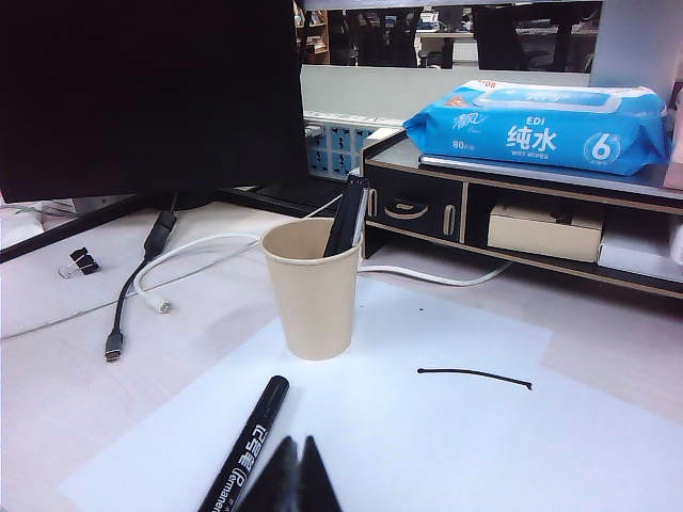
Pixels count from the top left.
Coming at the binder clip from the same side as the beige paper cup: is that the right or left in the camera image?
Right
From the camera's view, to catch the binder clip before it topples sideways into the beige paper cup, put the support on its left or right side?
Right
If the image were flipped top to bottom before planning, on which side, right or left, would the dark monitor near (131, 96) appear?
Left
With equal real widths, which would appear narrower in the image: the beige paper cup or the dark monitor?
The dark monitor
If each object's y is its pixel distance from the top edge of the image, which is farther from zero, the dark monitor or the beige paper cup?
The beige paper cup
